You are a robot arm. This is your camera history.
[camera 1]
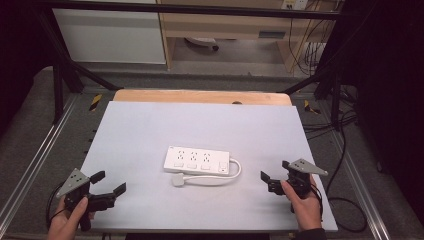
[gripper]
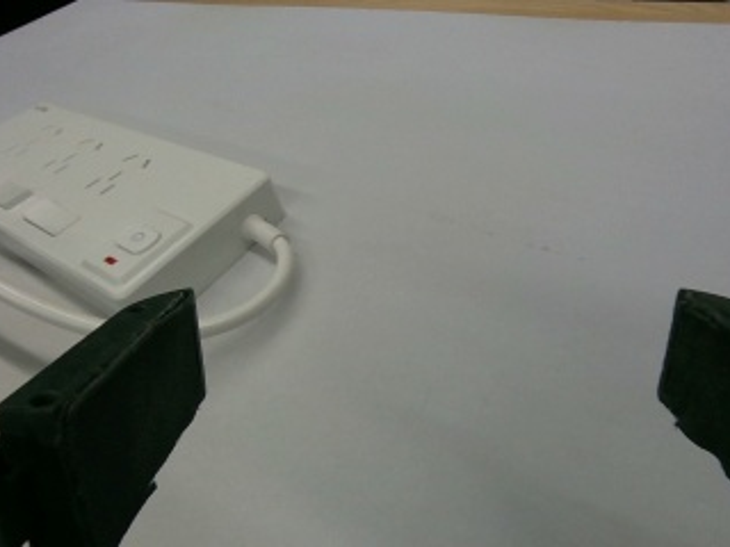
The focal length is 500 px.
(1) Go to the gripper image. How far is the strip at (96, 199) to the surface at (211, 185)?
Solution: 5.6 centimetres
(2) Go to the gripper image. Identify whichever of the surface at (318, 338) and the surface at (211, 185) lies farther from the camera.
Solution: the surface at (211, 185)
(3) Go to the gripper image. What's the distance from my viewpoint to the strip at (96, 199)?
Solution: 23.5 centimetres
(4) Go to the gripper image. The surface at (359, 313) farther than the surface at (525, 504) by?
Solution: 5.9 centimetres
